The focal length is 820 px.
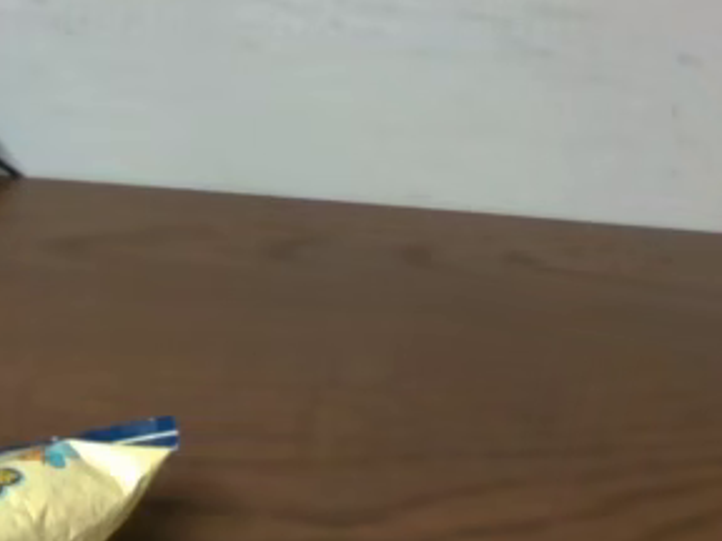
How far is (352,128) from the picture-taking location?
57.5 cm

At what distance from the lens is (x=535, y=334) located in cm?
45.9

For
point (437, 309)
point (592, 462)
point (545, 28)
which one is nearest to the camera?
point (592, 462)

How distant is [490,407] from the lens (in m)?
0.394

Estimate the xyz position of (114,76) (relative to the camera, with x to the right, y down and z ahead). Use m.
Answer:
(-0.167, -0.130, 0.554)

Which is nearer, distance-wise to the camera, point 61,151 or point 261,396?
point 261,396

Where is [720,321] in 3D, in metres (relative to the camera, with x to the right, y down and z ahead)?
(0.218, 0.032, 0.496)

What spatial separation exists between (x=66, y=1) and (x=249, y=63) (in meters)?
0.123

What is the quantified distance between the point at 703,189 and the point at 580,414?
11.05 inches

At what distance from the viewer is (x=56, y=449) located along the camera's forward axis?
243 mm

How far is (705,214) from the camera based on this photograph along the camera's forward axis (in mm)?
610

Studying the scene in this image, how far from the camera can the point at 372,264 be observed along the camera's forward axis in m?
0.515

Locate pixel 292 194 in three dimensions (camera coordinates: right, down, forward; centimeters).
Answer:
(-5.0, -5.5, 59.5)

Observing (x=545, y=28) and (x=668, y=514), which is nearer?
(x=668, y=514)

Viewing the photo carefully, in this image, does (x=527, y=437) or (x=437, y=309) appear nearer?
(x=527, y=437)

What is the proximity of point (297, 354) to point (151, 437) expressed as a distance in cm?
16.0

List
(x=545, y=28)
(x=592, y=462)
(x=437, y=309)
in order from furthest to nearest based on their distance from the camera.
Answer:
1. (x=545, y=28)
2. (x=437, y=309)
3. (x=592, y=462)

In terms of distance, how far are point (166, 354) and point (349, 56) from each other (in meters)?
0.253

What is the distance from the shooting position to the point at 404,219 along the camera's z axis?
58.2 cm

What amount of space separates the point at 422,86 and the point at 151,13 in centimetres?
18.5

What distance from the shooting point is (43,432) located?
1.137 ft

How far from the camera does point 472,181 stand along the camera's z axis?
594 millimetres

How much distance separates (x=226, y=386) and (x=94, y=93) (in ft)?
0.894
